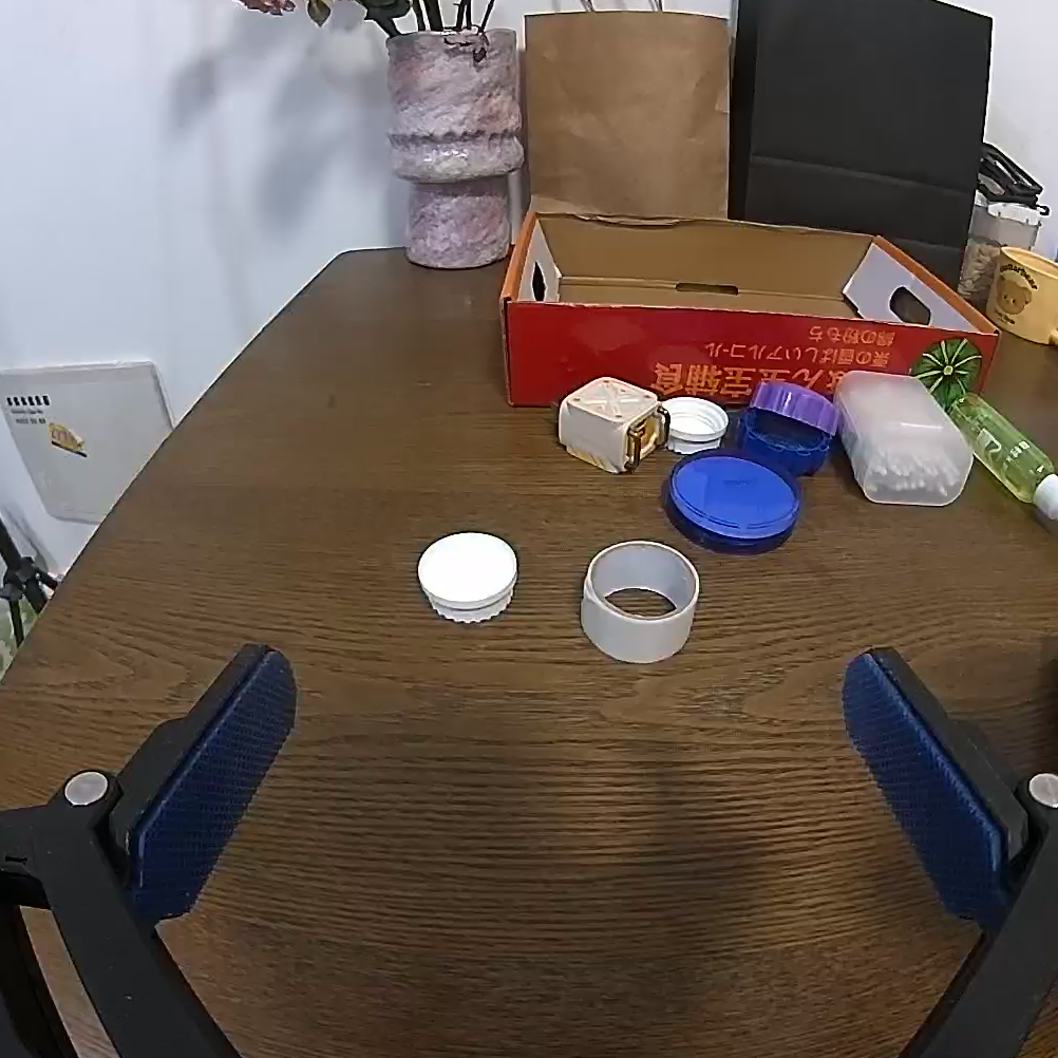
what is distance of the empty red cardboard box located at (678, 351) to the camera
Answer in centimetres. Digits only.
37

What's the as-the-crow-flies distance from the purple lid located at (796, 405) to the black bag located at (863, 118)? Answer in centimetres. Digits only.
37

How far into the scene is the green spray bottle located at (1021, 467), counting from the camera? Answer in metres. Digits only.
0.31

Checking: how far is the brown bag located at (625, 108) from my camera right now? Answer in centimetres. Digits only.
56

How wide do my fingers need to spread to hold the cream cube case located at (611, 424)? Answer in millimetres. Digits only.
61

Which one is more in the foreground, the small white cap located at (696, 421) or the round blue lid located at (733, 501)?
round blue lid

